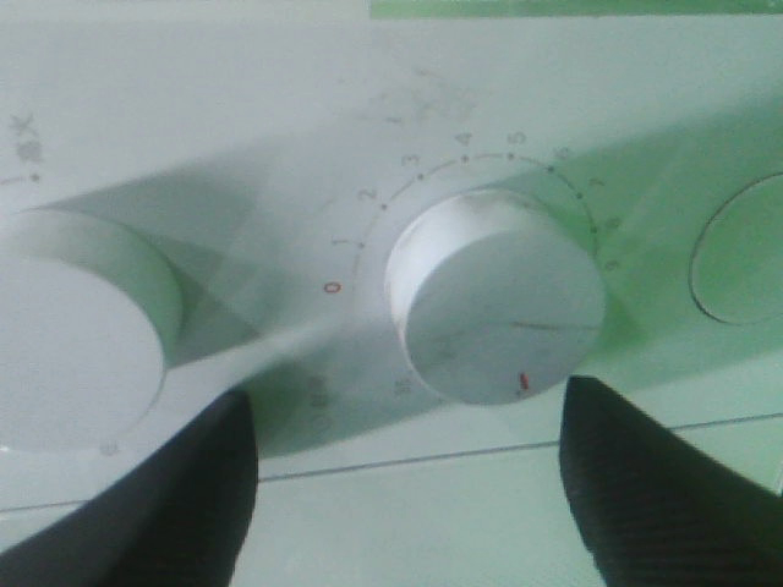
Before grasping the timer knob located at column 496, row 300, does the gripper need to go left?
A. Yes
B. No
B.
